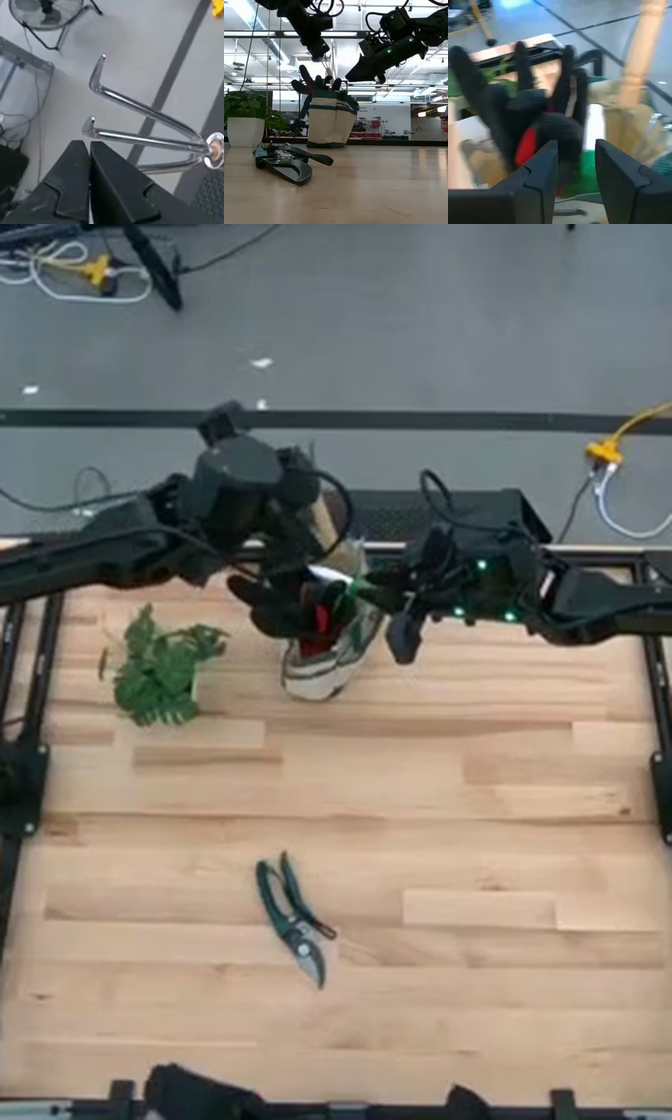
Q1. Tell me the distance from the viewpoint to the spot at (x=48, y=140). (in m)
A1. About 2.26 meters

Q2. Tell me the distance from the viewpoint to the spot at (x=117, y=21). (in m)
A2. About 2.27 meters

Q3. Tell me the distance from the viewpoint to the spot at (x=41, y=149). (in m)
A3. About 2.28 meters

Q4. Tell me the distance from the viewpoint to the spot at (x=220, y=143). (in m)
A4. About 0.14 meters

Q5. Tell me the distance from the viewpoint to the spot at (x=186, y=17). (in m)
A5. About 1.82 meters

